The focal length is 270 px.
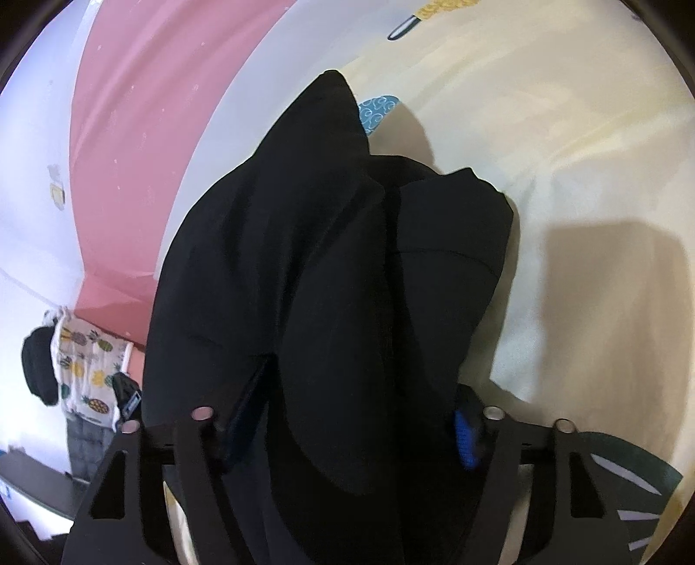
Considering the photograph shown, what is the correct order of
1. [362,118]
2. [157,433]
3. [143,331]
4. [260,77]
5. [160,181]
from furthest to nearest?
[143,331]
[160,181]
[260,77]
[362,118]
[157,433]

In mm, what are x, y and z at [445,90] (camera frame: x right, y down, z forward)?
(84, -170, 168)

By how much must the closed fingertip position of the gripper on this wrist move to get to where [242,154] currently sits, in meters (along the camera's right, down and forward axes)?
(-0.244, -0.357, 0.405)

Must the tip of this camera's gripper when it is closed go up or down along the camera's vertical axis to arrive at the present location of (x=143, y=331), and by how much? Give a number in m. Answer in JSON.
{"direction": "down", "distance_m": 0.175}

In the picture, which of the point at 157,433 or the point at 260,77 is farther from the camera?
the point at 260,77

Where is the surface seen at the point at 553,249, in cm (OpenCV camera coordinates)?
(8.4, -1.8, 8.5)

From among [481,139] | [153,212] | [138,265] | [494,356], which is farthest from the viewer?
[138,265]

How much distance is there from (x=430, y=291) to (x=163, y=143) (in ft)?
2.320

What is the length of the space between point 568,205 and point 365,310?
10.1cm

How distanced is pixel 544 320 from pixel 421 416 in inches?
2.29

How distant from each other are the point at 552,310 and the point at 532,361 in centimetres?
2.1

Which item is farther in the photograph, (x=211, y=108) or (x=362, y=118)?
(x=211, y=108)

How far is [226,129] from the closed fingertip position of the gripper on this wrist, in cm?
58.4

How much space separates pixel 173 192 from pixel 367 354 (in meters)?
0.785

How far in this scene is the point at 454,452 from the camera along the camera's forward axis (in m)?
0.071

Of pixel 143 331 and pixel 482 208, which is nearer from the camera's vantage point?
pixel 482 208

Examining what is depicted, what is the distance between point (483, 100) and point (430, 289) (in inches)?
6.13

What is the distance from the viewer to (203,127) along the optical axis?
454 mm

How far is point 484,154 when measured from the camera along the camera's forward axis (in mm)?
126

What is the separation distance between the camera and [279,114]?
0.449 meters

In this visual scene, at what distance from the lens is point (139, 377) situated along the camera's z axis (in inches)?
31.72

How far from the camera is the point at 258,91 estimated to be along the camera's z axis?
39.8 centimetres

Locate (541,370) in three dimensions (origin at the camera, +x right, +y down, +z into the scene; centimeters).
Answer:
(7.0, 2.8, 7.5)

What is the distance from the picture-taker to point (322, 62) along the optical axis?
1.147ft

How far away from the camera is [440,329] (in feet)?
0.303

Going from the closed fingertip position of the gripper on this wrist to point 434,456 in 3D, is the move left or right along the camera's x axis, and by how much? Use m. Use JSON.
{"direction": "right", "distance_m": 0.028}

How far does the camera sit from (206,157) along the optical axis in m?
0.528
